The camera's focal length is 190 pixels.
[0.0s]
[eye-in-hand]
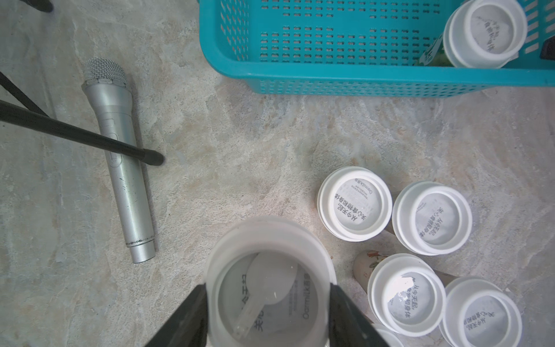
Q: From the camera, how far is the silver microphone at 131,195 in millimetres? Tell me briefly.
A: Depth: 232 mm.
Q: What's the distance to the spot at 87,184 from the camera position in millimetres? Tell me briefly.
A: Looks like 259 mm.
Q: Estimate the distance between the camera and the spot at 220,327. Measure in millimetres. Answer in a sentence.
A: It's about 86 mm away.
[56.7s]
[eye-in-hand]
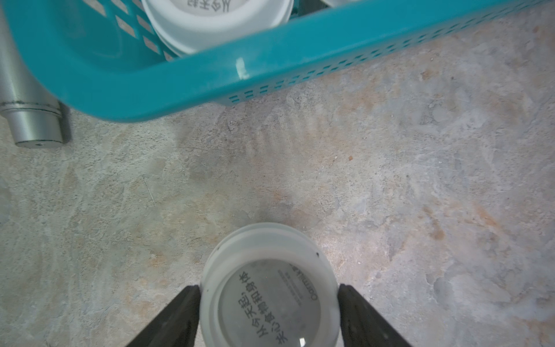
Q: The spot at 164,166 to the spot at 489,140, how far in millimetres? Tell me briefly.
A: approx 263 mm
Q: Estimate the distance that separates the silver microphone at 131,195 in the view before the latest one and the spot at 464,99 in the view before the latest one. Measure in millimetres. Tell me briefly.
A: Estimated: 453 mm.
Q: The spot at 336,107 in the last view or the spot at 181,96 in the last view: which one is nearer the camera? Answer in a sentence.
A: The spot at 181,96 in the last view is closest.
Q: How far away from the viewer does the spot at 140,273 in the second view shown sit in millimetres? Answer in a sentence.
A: That's 162 mm.
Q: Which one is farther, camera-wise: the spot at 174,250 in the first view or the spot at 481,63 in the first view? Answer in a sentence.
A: The spot at 174,250 in the first view is farther.
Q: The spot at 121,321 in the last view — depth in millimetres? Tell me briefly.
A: Somewhere near 162 mm.
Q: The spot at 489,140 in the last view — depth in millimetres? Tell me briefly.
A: 155 mm, roughly.
